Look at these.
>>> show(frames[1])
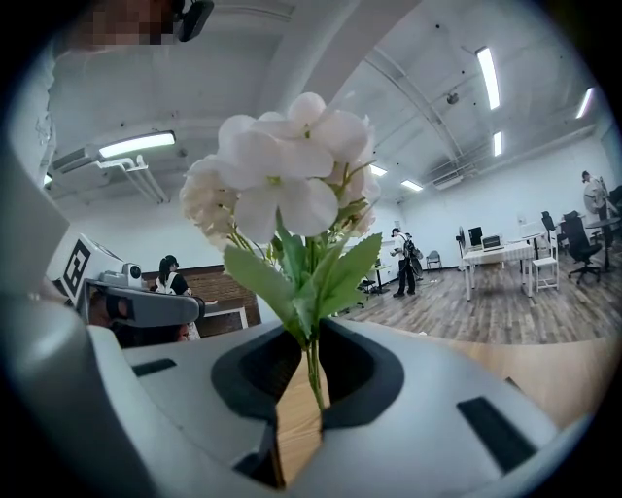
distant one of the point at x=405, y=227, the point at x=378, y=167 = The point at x=405, y=227
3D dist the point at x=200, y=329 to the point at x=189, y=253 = 1.4 m
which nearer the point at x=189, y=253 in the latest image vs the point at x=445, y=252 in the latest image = The point at x=189, y=253 in the latest image
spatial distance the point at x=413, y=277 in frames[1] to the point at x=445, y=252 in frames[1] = 2.6 m
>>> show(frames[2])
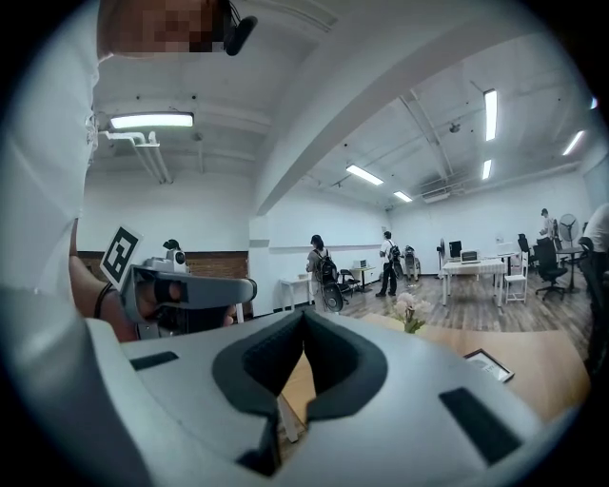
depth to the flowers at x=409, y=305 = 0.4 m
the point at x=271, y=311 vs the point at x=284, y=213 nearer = The point at x=271, y=311
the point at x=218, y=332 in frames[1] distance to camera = 2.2 m
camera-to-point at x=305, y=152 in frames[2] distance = 1.2 m
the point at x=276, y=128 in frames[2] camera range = 1.7 m
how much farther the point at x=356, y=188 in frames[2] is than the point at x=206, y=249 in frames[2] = 1.9 m
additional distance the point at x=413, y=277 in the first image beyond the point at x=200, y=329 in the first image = 0.9 m
